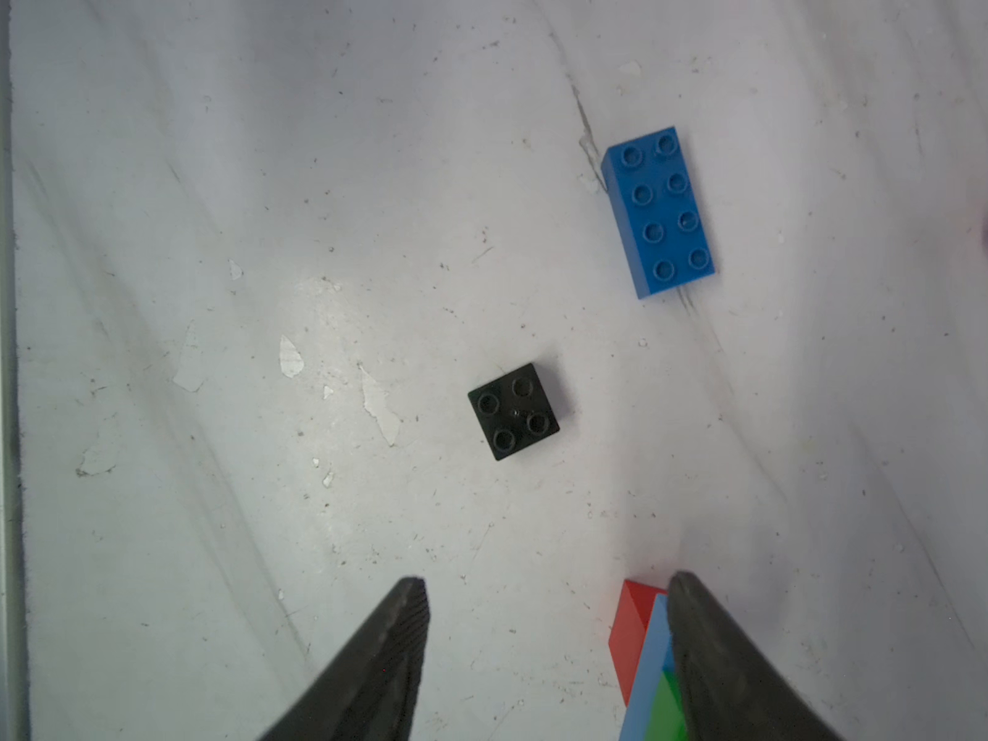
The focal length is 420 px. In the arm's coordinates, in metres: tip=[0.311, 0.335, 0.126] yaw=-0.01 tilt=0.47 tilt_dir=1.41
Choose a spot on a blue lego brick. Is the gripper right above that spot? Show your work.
Blue lego brick: at (647, 181)
Spot straight below the gripper: (528, 472)
Offset right in the picture ≈ 0.051 m
Offset up in the picture ≈ 0.126 m
Picture right, in the arm's axes = (cos(yaw), sin(yaw)) = (cos(-0.01), sin(-0.01)) = (1.000, -0.010)
Picture up, in the arm's axes = (-sin(yaw), cos(yaw)) = (0.010, 1.000)
Move = offset right × picture right + offset up × picture up = 0.051 × (1.000, -0.010) + 0.126 × (0.010, 1.000) = (0.052, 0.125) m
Goal = tip + move = (0.311, 0.335) + (0.052, 0.125) = (0.363, 0.460) m
Length of the move = √(0.052² + 0.125²) = 0.135 m
Lined up (within 0.02 m)? 0.135 ≥ 0.02, so no
